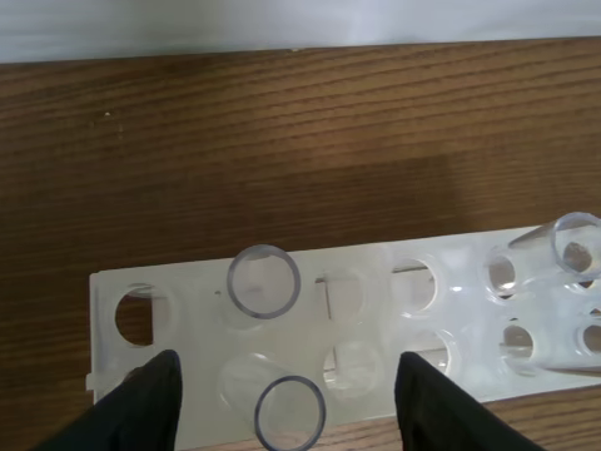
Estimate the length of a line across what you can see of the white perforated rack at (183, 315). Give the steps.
Real size: about 5.4 cm
Edge pixels: (355, 246), (372, 417)
Apparent size = sqrt((372 - 355)^2 + (417 - 246)^2) = 172 px
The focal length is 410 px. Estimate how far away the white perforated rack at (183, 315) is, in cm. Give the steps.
Depth = focal length * real size / apparent size = 410 * 5.4 / 172 = 12.9 cm
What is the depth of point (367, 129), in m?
0.248
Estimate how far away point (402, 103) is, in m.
0.255
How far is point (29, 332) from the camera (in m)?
0.203
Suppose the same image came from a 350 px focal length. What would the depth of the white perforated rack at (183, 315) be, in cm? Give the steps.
Depth = focal length * real size / apparent size = 350 * 5.4 / 172 = 11.0 cm
